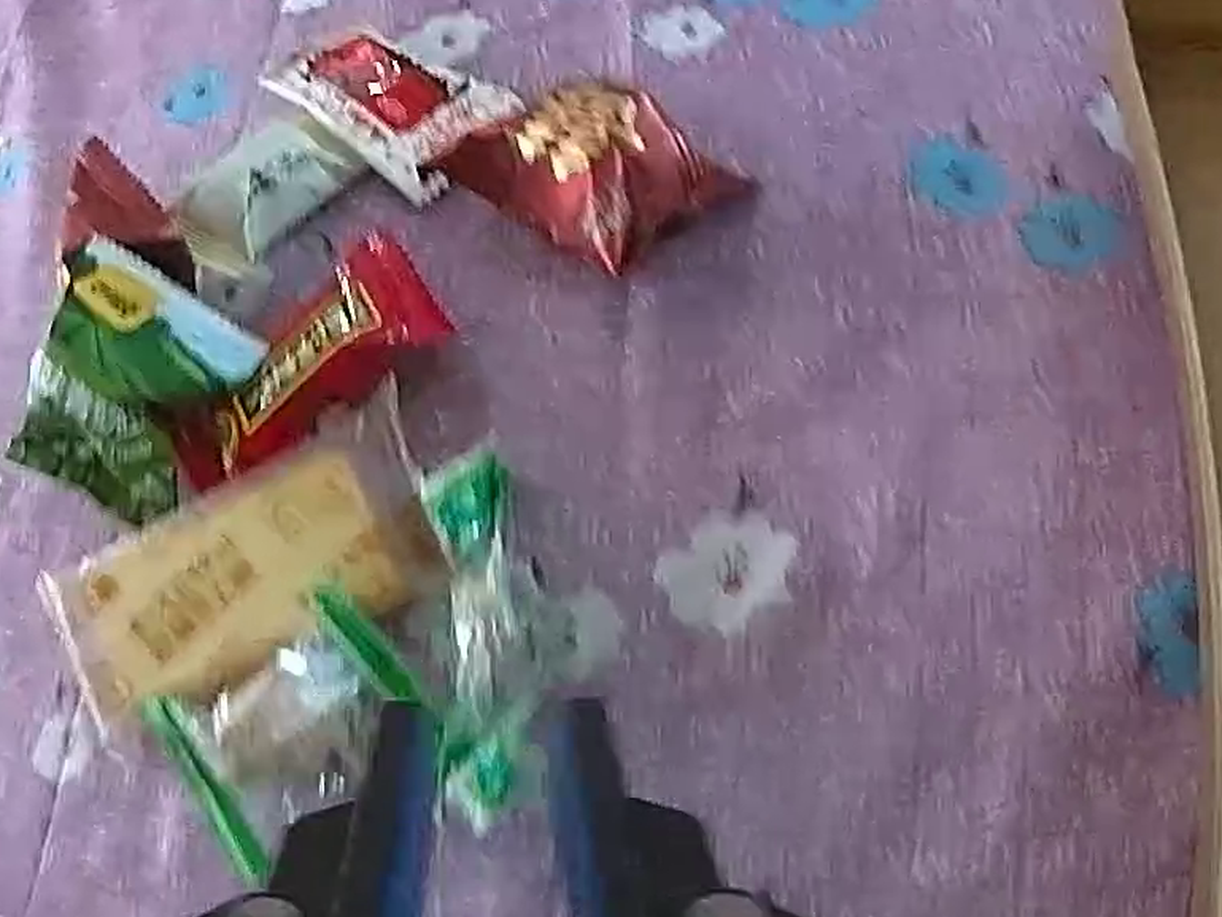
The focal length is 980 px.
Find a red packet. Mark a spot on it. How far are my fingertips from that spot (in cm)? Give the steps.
Where the fingertips would meet: pixel (501, 744), depth ≈ 12.9 cm
Red packet: pixel (334, 350), depth ≈ 20.0 cm
Ahead = object depth − fingertip depth = 20.0 − 12.9 = 7.1 cm
Right of the fingertips ≈ -3.4 cm
Down from the fingertips ≈ -6.2 cm
Total distance = √(ahead² + right² + down²) = √(7.1² + (-3.4)² + (-6.2)²) = 10.0 cm
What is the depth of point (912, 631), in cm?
16.1
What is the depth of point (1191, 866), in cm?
12.6
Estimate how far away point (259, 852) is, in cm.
17.6
